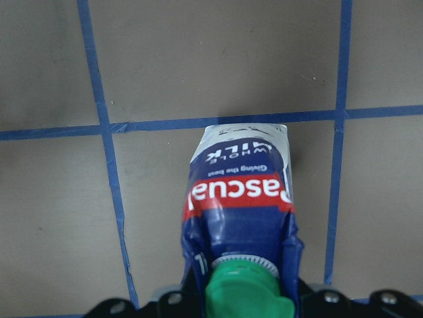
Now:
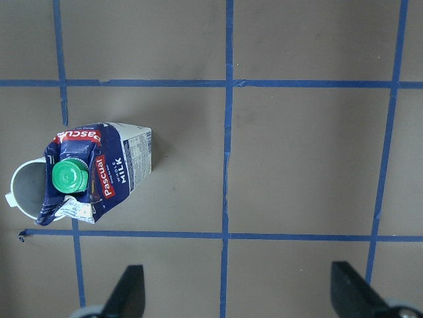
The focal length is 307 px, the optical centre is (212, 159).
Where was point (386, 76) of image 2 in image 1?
[327, 104]
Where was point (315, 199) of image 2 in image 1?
hidden
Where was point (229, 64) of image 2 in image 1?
[101, 103]
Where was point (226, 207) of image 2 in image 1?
[131, 283]
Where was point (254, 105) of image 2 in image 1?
[145, 155]
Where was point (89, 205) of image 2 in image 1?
out of view
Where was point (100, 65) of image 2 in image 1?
out of view
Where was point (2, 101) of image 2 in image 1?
out of view
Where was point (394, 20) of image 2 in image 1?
[333, 23]
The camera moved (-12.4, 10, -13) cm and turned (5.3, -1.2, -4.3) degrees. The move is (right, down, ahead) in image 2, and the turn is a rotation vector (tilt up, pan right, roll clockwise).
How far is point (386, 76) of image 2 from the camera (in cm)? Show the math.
In image 1: (327, 104)
Lens distortion: small
Without the rotation = (327, 104) rotated by (-5.3, 1.2, 4.3) degrees = (336, 142)
Parallax in y = 142 - 76 = 66 px
Pixels from centre = 142 - 159 = -17 px
Depth = (focal length × move down - pixels from centre × move ahead) / parallax = (307 × 10 - (-17) × (-13)) / 66 = (3070 - 221) / 66 = 2849 / 66 = 43.2 cm
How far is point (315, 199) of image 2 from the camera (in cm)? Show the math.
In image 1: hidden, so can't triangulate
Depth by eye ≈ 48.0 cm
